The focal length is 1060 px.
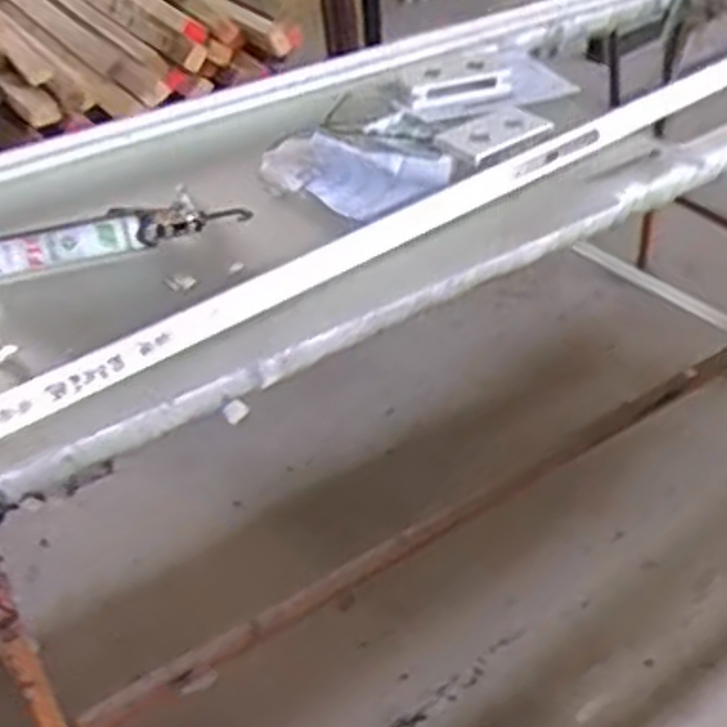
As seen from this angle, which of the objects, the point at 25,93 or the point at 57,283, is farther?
the point at 25,93

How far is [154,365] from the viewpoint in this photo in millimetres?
1283

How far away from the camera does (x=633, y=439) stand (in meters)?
2.08

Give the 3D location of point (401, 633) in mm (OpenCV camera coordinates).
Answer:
(71, 502, 1985)

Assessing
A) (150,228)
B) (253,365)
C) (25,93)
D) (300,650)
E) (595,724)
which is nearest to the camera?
(253,365)

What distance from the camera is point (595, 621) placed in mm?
1954

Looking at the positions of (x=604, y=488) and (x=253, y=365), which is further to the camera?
(x=604, y=488)

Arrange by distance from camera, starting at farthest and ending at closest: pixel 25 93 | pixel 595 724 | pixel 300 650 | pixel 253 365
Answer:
pixel 25 93 > pixel 300 650 > pixel 595 724 > pixel 253 365

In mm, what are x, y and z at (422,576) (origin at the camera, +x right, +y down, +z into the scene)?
(112, 404, 2025)

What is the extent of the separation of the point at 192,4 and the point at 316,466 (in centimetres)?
107.9

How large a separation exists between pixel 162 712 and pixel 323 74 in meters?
1.17

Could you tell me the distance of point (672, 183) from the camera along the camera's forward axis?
5.342 feet

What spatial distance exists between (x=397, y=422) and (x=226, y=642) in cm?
102.5

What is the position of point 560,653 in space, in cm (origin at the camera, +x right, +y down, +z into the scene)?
(35.6, 52.4, 191.3)

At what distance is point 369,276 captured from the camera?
1.39 m

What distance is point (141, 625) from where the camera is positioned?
81.51 inches

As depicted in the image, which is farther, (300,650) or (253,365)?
(300,650)

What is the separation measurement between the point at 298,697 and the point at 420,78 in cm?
113.3

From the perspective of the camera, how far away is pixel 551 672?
1886 millimetres

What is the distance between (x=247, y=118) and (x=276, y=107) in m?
0.06

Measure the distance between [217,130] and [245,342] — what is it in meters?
0.66

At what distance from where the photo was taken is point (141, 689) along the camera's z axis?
1.56m

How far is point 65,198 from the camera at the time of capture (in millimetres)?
1760
